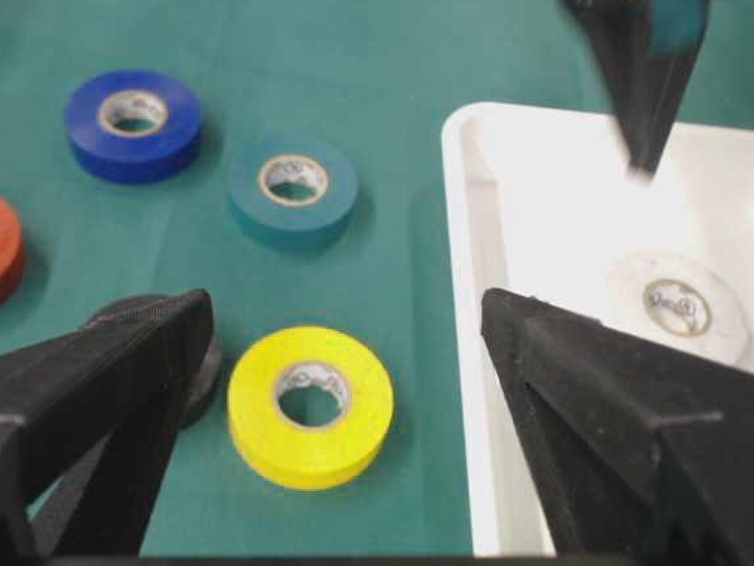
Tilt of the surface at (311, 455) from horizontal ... 2 deg
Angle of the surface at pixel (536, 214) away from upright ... 90 deg
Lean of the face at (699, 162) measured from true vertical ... 16 deg
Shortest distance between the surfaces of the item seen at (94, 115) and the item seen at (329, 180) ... 26 millimetres
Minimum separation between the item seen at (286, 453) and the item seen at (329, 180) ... 59 millimetres
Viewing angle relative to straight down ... 38 deg
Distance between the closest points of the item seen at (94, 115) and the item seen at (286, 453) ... 121 millimetres
